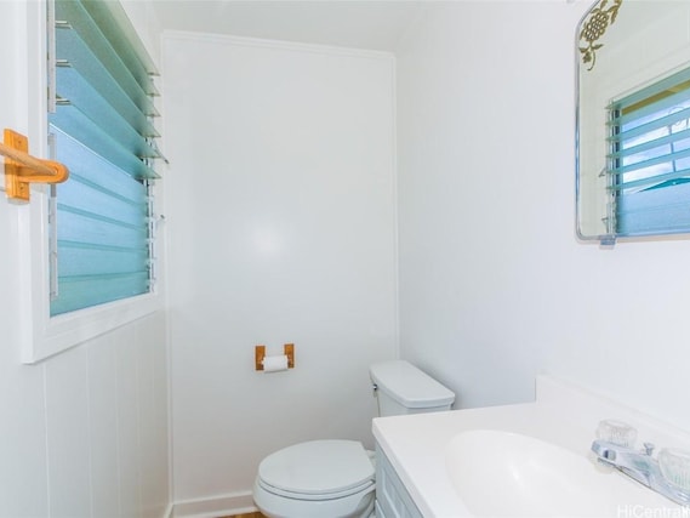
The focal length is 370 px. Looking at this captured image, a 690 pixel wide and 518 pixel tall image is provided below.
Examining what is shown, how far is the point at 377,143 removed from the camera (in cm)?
201

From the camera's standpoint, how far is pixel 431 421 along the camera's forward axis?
2.84 ft

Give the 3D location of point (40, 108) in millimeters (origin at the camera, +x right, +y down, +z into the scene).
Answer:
(-625, -309, 723)

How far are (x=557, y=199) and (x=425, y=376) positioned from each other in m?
0.87

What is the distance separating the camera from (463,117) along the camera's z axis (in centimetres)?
137

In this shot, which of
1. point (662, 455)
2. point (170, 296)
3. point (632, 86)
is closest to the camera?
point (662, 455)

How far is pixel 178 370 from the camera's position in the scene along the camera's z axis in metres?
1.76

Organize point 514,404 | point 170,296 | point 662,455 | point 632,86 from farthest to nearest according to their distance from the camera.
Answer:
1. point 170,296
2. point 514,404
3. point 632,86
4. point 662,455

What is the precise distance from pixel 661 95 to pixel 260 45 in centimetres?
171

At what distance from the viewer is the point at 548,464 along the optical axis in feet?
2.43

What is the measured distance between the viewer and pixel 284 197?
188 centimetres

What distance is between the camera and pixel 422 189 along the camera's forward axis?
5.66ft

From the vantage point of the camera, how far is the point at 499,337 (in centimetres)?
118

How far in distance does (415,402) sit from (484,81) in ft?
3.66

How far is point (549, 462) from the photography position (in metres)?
0.74

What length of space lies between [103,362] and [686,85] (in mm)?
1454

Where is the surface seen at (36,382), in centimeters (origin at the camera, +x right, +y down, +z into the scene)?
(-62, 25, 71)

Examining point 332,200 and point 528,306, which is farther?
point 332,200

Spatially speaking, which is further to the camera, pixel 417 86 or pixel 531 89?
pixel 417 86

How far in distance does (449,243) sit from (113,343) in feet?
4.04

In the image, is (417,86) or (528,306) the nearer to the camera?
(528,306)

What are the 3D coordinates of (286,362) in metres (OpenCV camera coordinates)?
(-0.29, 0.52, 1.82)

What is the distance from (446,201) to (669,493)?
1091 mm
